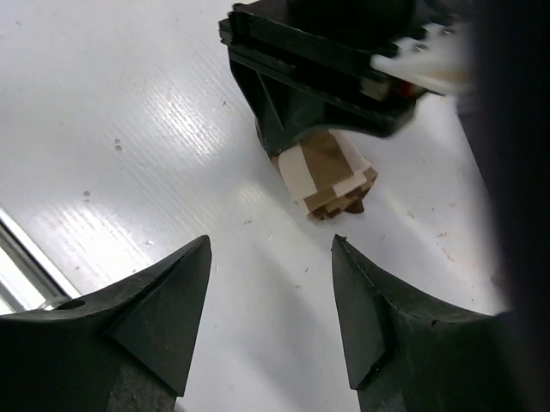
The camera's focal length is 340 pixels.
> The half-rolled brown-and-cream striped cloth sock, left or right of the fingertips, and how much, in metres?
Right 0.033 m.
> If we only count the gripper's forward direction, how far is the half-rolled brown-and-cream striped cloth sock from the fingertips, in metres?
0.066 m.
